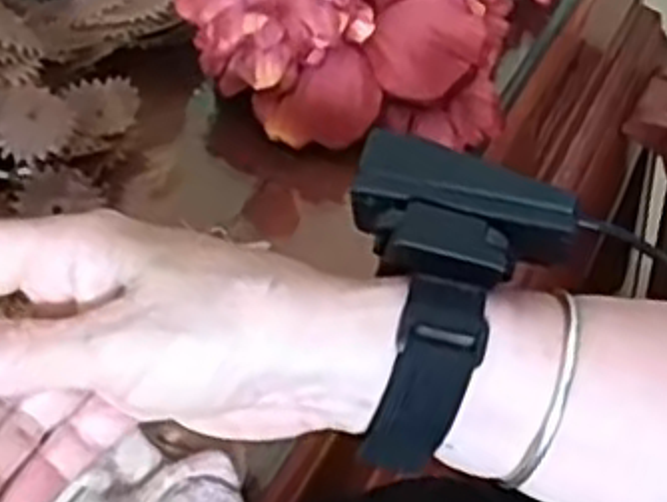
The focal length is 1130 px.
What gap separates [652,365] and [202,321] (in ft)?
0.434

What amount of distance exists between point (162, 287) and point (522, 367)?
4.14 inches

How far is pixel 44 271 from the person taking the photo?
13.66 inches

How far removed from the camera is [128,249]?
337 mm

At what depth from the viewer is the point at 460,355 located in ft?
1.061

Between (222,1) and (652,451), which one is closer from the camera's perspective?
(652,451)

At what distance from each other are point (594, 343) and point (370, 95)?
0.659 feet

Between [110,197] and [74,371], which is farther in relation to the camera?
[110,197]

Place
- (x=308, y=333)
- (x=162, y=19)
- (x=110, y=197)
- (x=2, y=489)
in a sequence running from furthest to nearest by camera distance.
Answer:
(x=162, y=19)
(x=110, y=197)
(x=2, y=489)
(x=308, y=333)

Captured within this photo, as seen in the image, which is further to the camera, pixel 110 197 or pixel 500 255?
pixel 110 197

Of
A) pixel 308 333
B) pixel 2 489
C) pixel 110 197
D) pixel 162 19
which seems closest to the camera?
pixel 308 333

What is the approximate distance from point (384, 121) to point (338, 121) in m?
0.022

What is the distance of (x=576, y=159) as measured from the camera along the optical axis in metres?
0.822

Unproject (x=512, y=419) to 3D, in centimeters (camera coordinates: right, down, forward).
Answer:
(5.3, 5.0, 33.5)

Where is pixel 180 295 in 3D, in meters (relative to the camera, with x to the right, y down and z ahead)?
(-0.041, 0.012, 0.322)

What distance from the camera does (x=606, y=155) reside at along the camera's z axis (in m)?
0.834

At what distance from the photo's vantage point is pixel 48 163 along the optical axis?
480 mm

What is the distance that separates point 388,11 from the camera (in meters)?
0.513

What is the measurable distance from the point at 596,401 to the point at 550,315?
29mm

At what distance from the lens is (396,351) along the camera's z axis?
0.326 metres

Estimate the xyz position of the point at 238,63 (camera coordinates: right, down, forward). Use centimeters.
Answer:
(-4.2, -8.4, 50.7)

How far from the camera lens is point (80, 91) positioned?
0.510 m

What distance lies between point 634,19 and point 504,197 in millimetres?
596
